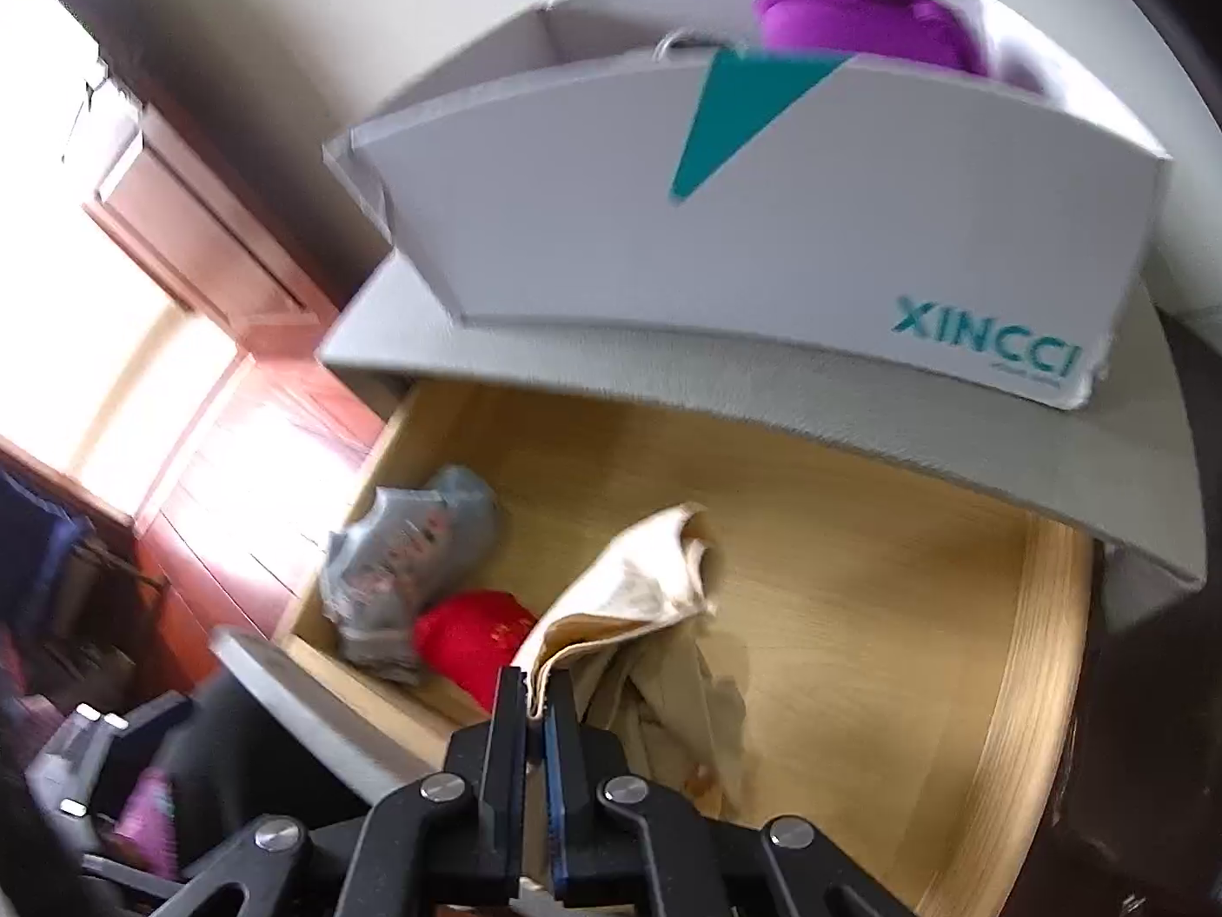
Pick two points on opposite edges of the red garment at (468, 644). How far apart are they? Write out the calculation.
True size ≈ 6.0 cm
Edge pixels: (446, 675), (508, 593)
Size in pixels = √((508 − 446)² + (675 − 593)²) = 103 px
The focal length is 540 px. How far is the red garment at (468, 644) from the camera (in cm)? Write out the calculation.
Depth = focal length × true size ÷ size in pixels = 540 × 6.0 ÷ 103 = 31.5 cm
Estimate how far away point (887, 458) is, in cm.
14.3
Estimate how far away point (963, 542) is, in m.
0.223
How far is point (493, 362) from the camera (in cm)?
23.1
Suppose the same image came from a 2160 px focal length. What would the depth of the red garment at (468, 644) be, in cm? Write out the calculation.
Depth = focal length × true size ÷ size in pixels = 2160 × 6.0 ÷ 103 = 125.8 cm
